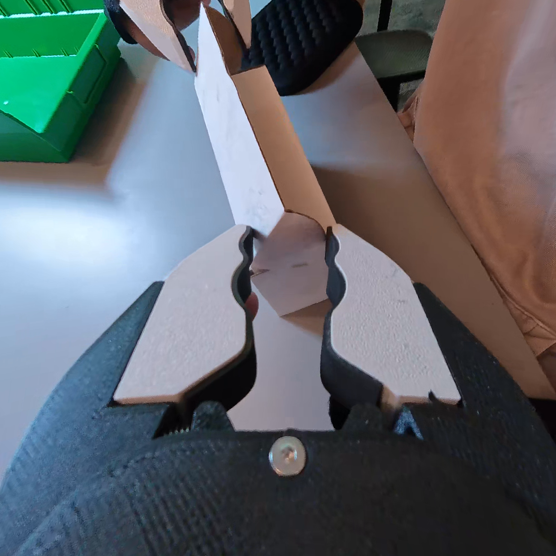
[request] Give me the direct distance from the unfolded white mailer box seen at (238, 138) to the spot at (339, 344).
A. 17.3 centimetres B. 12.3 centimetres
[reply] B
[request] Give me the range from the camera to the unfolded white mailer box seen at (238, 138).
A. 22.4 centimetres B. 15.2 centimetres C. 10.3 centimetres
[reply] B
[request] Find the distance between the spot at (470, 160) and the camera.
A. 16.6 centimetres B. 25.2 centimetres
[reply] B
[request] Can you tell how far the spot at (314, 440) is from the camera?
A. 2.7 centimetres B. 5.5 centimetres
[reply] B
[request] Out of the spot at (355, 325) and the spot at (77, 328), which one is the farther away?
A. the spot at (77, 328) B. the spot at (355, 325)
[reply] A
